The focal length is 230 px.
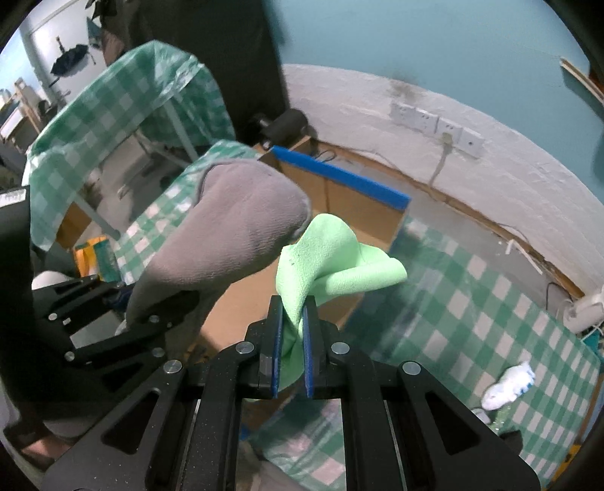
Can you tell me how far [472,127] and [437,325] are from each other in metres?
0.646

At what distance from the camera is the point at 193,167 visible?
51.1cm

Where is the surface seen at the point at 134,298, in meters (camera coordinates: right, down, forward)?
(-0.108, 0.037, 0.130)

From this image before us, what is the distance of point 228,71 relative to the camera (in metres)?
0.646

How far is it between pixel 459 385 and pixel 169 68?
784mm

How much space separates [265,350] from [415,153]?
894 mm

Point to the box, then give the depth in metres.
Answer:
(340, 178), 0.299 metres

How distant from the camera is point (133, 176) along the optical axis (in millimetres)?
1318

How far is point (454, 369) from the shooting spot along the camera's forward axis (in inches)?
8.75

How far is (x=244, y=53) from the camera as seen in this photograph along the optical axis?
63.6 centimetres

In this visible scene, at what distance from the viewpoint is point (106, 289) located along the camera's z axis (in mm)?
127

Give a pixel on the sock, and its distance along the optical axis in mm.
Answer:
[227, 234], 150 mm

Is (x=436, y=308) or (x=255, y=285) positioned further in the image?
(x=255, y=285)

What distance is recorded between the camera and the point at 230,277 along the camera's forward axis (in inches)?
6.06

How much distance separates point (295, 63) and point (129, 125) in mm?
700

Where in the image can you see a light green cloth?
[332, 261]

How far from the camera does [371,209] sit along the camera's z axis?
0.999 feet

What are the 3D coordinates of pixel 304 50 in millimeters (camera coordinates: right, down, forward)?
(47, -746, 665)

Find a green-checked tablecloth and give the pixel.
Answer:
(491, 302)

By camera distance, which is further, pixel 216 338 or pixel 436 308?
pixel 216 338

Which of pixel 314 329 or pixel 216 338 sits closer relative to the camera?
pixel 314 329
